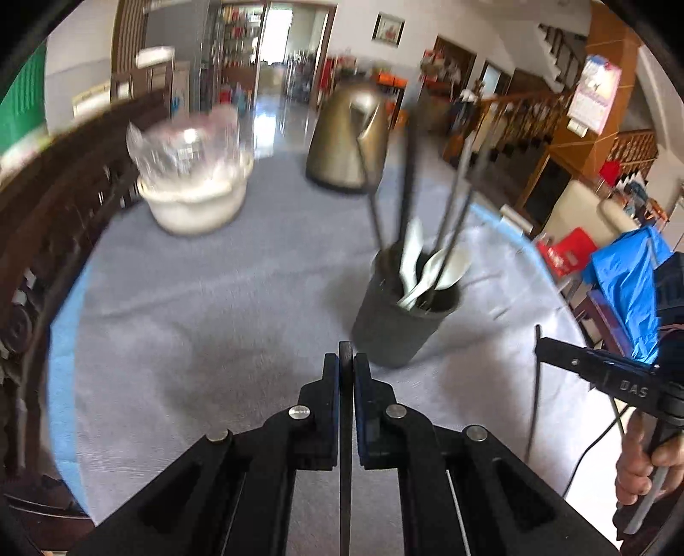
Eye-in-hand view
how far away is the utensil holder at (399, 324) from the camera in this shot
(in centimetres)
20.3

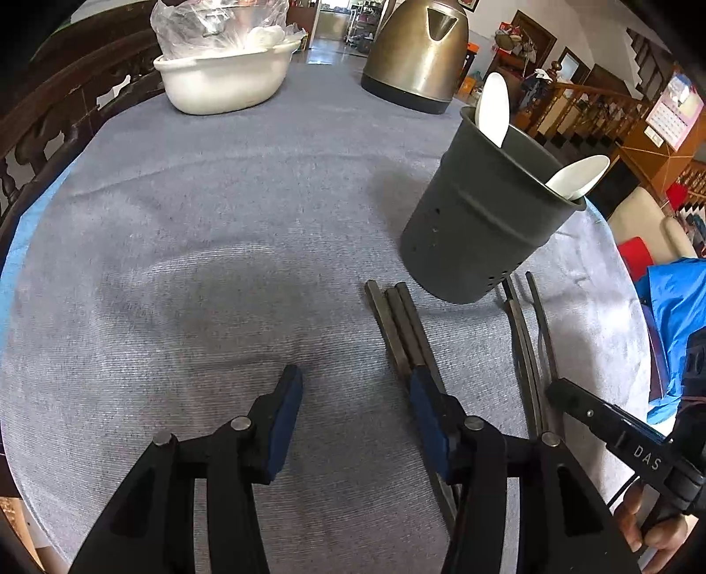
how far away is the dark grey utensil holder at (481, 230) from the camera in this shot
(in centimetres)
11.8

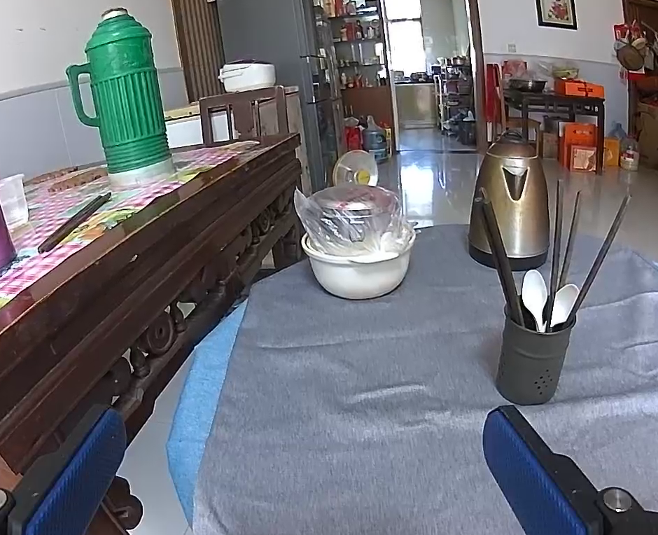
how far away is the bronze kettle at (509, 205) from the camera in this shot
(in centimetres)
68.1

